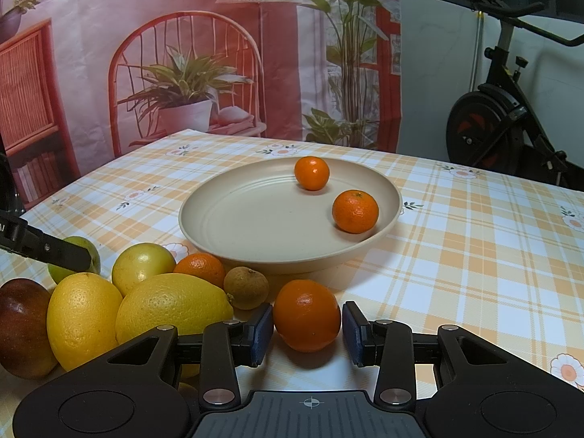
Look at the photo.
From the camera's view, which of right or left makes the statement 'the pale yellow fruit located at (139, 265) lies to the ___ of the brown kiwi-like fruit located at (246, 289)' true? left
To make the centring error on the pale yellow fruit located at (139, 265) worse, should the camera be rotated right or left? right
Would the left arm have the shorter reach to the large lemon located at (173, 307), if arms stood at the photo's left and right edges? yes
